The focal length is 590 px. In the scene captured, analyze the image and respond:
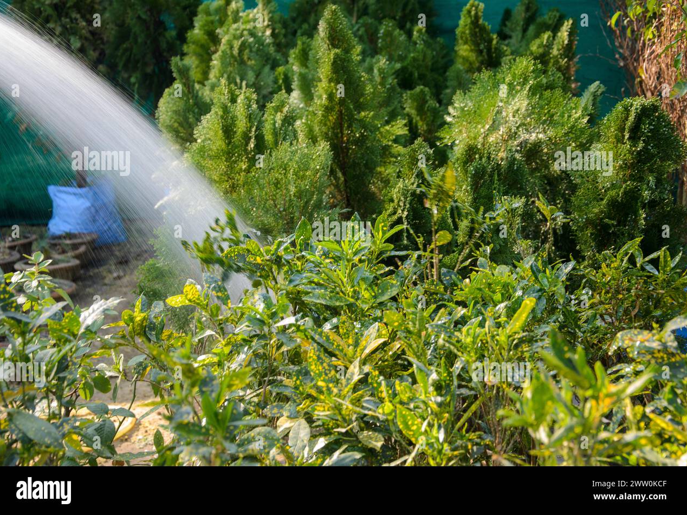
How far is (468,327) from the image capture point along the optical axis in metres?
1.17

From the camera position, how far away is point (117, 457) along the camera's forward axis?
1336mm

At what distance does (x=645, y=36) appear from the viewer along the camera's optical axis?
11.7 ft

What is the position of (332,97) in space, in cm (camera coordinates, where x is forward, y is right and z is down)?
(276, -5, -75)

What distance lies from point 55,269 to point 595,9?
6.03m

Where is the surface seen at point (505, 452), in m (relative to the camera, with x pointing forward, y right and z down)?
(1.25, 0.34, 0.41)

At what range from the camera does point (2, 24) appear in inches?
224

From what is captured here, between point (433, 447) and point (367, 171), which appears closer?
point (433, 447)

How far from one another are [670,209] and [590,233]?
0.30m

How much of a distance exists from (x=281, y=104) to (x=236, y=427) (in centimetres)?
237

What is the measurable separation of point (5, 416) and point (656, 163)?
86.8 inches

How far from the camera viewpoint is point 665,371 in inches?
41.8

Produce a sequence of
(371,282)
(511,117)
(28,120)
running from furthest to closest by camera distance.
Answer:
(28,120) > (511,117) > (371,282)

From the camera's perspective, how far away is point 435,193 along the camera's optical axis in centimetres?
172

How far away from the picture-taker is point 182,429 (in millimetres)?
909

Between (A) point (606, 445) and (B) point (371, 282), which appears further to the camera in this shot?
(B) point (371, 282)

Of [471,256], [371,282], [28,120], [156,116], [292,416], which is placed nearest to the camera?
[292,416]

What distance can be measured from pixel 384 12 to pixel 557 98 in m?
3.76

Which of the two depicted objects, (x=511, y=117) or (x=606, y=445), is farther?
(x=511, y=117)

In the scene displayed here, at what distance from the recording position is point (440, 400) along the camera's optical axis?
41.8 inches

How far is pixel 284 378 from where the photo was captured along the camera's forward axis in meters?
1.41

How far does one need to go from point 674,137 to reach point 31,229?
6.74m

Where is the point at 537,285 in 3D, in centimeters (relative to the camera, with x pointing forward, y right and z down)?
(146, 48, 7)
